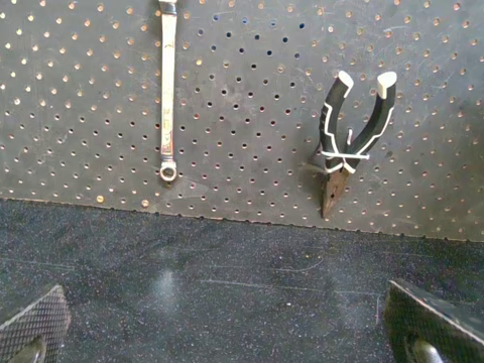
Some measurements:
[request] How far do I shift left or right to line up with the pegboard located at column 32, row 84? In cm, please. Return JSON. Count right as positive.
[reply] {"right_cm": -19.8}
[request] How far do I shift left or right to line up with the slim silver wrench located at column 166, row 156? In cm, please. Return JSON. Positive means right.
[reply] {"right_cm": -6.8}
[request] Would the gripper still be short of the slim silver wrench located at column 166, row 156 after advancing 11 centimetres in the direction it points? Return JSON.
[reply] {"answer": true}
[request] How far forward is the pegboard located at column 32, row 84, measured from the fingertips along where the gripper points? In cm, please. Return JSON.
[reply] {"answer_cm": 24.7}
